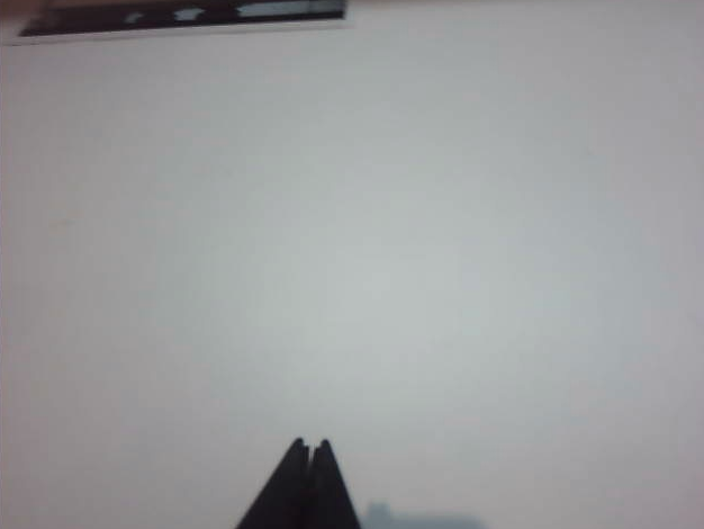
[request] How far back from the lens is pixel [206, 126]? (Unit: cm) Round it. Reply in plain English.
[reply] Relative to the camera, pixel [206, 126] sits at a depth of 45 centimetres.
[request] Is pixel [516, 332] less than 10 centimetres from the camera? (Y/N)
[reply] N.
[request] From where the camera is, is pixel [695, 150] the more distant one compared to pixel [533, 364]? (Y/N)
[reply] Y.
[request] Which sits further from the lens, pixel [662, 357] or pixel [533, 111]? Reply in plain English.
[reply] When pixel [533, 111] and pixel [662, 357] are compared by camera distance, the farther is pixel [533, 111].
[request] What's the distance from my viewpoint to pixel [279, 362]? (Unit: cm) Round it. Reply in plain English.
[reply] Seen from the camera, pixel [279, 362] lies at a depth of 31 centimetres.
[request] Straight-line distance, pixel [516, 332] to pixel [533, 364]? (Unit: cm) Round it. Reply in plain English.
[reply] Pixel [516, 332] and pixel [533, 364] sit about 2 centimetres from each other.
